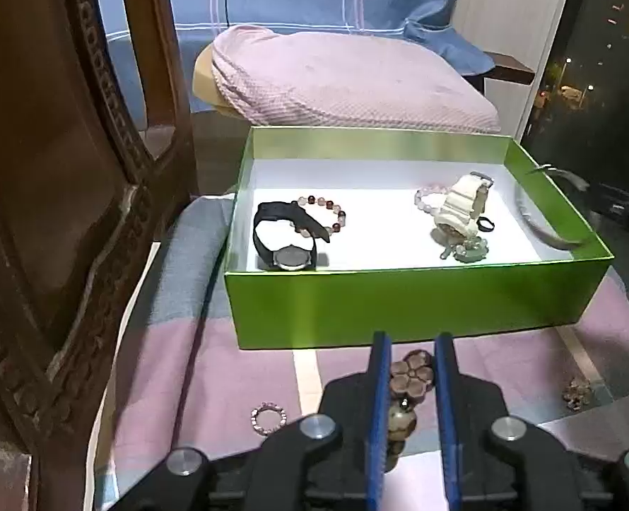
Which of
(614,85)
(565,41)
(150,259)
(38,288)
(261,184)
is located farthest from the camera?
(565,41)

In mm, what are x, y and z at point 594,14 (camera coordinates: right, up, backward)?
(737, 671, -872)

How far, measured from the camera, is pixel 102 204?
22.6 centimetres

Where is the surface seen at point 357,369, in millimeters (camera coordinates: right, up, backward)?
(27, -77, -285)

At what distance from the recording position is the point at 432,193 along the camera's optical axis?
0.447m

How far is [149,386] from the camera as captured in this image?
23.6 centimetres

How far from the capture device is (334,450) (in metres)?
0.076

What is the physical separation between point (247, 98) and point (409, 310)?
0.321 metres

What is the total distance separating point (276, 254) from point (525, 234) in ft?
0.795

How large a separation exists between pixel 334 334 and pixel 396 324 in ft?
0.137

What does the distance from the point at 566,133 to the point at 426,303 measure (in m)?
1.084

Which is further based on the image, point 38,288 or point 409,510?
point 409,510

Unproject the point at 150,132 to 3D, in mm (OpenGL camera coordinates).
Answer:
(-136, 95, -324)

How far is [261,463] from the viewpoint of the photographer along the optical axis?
0.071 m

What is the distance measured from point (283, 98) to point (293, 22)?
1.920 ft

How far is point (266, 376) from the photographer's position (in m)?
0.279

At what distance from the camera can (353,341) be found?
0.965ft

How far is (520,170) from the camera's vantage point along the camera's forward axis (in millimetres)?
400

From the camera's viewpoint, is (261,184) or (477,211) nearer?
(477,211)

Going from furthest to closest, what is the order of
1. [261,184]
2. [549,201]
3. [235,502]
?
[261,184], [549,201], [235,502]

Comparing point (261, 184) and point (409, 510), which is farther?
point (261, 184)

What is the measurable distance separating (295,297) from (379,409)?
177 millimetres

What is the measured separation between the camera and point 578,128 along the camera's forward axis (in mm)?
1006
